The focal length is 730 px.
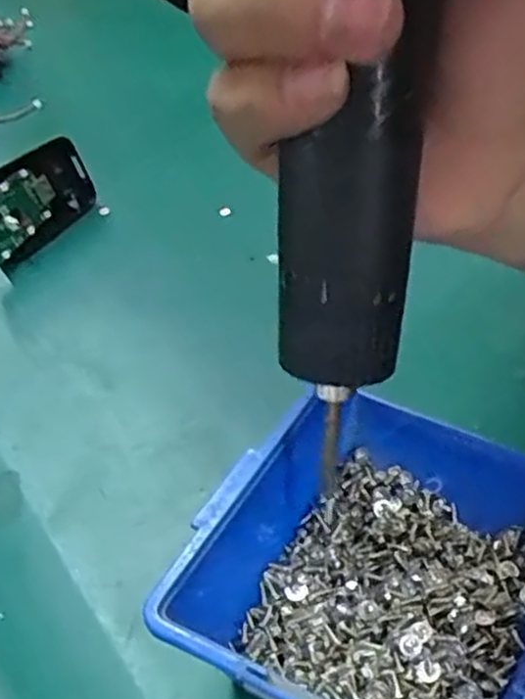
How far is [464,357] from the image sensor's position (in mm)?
335

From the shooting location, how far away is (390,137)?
17.2 centimetres

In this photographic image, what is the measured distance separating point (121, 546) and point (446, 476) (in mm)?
133

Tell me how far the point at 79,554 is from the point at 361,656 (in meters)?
0.124

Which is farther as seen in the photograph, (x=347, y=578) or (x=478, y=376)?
(x=478, y=376)

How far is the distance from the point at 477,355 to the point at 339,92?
20.3cm

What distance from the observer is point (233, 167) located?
1.600 feet

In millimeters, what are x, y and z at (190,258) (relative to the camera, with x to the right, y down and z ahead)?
(-40, -49, 428)

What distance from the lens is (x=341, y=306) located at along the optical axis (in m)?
0.186

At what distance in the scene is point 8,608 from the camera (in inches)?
10.80

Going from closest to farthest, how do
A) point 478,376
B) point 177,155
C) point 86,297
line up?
1. point 478,376
2. point 86,297
3. point 177,155

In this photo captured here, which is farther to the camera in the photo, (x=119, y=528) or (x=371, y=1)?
(x=119, y=528)

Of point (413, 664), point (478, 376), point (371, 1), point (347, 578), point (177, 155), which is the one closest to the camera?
point (371, 1)

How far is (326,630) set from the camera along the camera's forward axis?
9.40 inches

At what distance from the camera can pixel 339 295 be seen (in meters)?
0.184

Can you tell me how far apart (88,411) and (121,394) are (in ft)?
0.057

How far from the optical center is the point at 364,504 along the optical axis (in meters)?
0.267

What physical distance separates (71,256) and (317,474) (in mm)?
234

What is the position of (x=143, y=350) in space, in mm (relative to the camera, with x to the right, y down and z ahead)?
(-59, 2, 376)

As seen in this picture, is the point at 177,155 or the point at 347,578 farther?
the point at 177,155

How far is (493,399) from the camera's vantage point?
32.3cm

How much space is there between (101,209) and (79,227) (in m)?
0.019

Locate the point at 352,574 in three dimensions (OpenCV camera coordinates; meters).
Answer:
(0.032, 0.082, 0.254)
